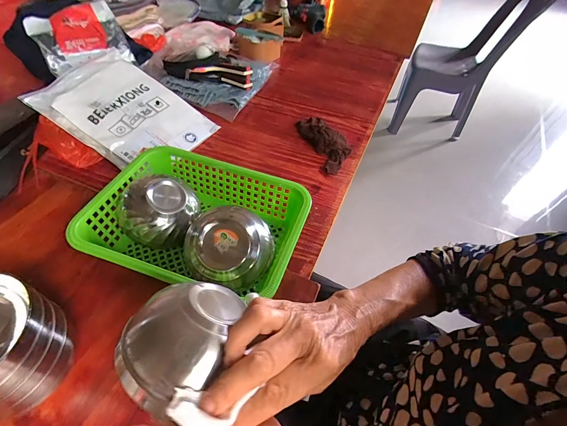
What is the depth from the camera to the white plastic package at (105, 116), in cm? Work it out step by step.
Edge pixels: (18, 97), (218, 128)
Actual size across the line of sight ~ 42.8 cm
Apparent size = sqrt((218 - 18)**2 + (128 - 97)**2) = 202 px
Focal length ~ 300 px
Distance from the camera = focal length * actual size / apparent size = 300 * 42.8 / 202 = 63.6 cm
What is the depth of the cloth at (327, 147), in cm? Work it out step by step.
Edge pixels: (300, 120), (335, 174)
Actual size across the line of sight ~ 14.3 cm
Apparent size = sqrt((335 - 300)**2 + (174 - 120)**2) = 64 px
Distance from the camera = focal length * actual size / apparent size = 300 * 14.3 / 64 = 67.0 cm
